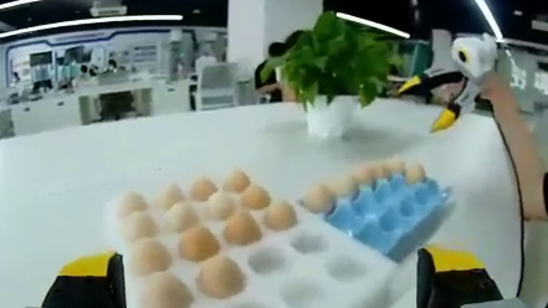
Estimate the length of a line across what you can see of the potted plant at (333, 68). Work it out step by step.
Actual span ≈ 27.8 cm
Opposite edges: (302, 33), (366, 105)
Apparent span = √((366 − 302)² + (105 − 33)²) = 96 px
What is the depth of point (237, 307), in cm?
17.6
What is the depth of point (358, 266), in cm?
21.9
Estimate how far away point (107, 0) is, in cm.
481.0
